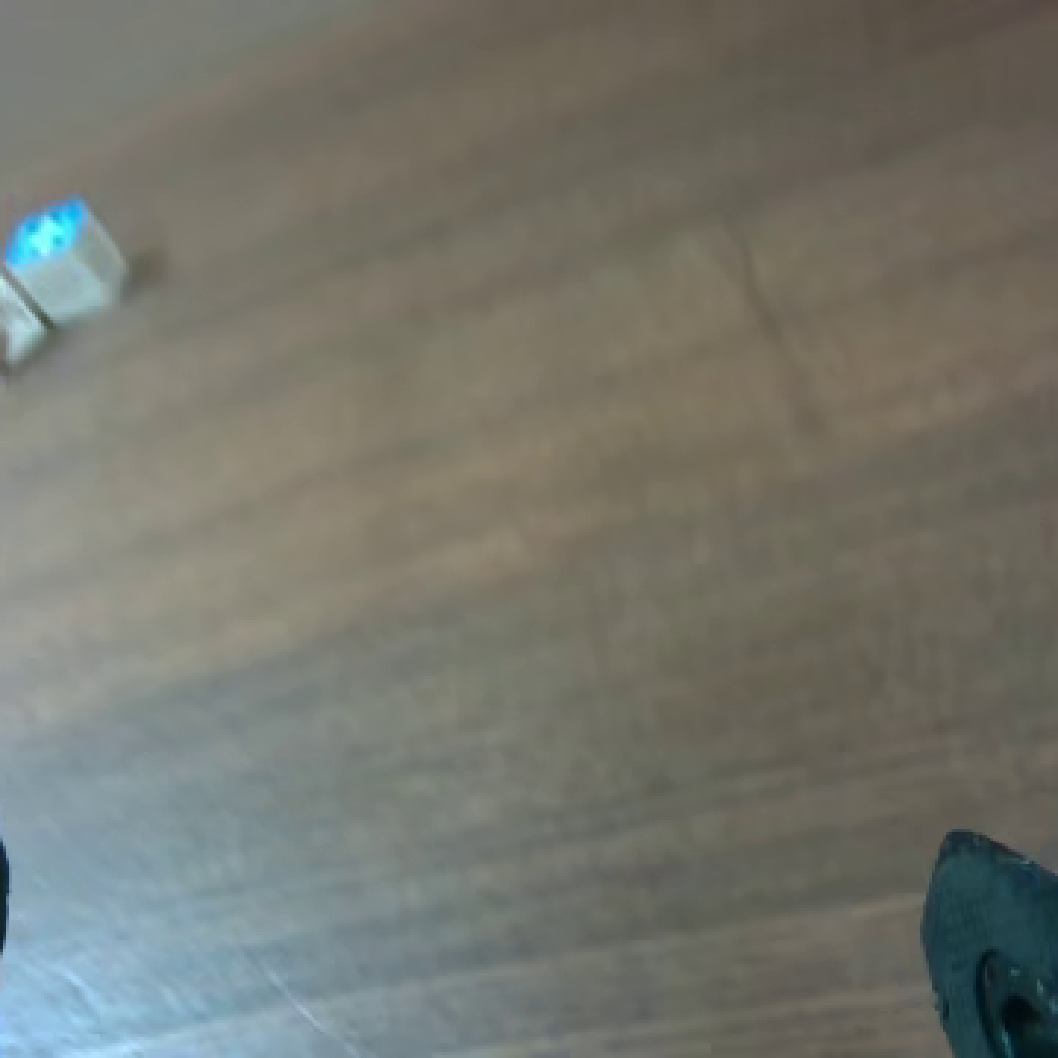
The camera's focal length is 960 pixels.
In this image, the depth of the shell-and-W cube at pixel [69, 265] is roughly 36.7 centimeters.
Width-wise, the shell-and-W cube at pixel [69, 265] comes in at 3.8 centimeters.
